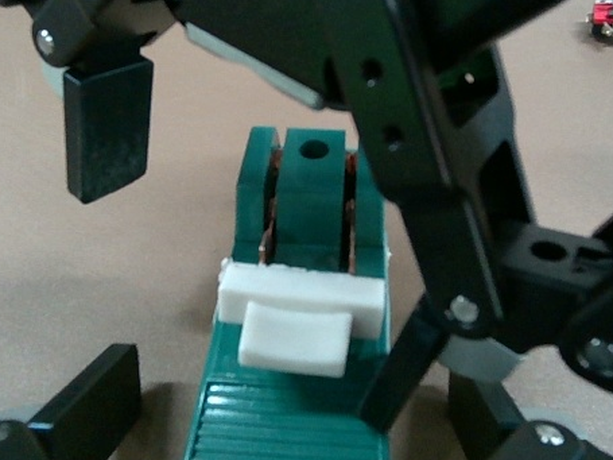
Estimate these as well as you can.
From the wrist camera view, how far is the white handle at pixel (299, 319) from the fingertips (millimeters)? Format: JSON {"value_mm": 59}
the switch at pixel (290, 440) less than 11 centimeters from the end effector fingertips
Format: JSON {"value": true}
